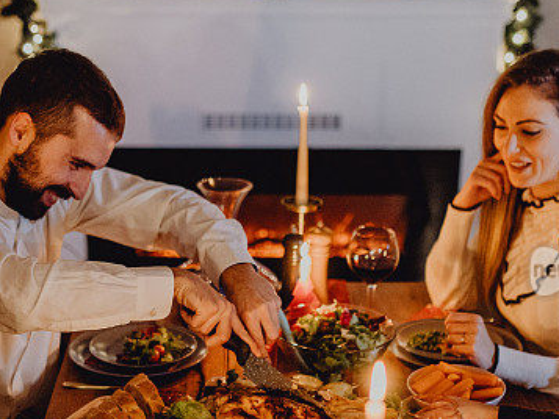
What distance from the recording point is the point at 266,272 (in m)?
2.27

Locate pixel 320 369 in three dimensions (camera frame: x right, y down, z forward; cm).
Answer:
(8, 30, 195)

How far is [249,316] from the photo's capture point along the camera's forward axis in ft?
6.53

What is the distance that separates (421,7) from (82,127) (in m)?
2.17

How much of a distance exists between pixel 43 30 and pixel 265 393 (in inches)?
100

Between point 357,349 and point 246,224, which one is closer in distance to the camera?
point 357,349

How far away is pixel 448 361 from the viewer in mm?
2045

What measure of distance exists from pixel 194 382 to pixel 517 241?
0.89 m

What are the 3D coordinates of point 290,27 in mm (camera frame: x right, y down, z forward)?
(39, -672, 3967)

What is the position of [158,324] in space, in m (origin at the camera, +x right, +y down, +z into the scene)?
(-0.25, 0.24, 2.22)

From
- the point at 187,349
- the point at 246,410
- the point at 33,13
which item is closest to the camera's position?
the point at 246,410

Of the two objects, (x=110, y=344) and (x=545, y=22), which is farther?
(x=545, y=22)

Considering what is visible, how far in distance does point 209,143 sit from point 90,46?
0.57m

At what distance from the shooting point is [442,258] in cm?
253

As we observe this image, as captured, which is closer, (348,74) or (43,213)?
(43,213)

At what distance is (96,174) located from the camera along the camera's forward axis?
2.52m

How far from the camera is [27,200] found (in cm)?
217

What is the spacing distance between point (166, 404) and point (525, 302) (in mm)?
926

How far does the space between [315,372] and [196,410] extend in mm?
303

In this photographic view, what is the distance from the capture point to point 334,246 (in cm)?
416

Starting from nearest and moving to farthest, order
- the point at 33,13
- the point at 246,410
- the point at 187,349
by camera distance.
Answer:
the point at 246,410, the point at 187,349, the point at 33,13

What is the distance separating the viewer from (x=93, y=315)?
6.18 ft

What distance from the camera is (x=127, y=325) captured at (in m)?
2.18
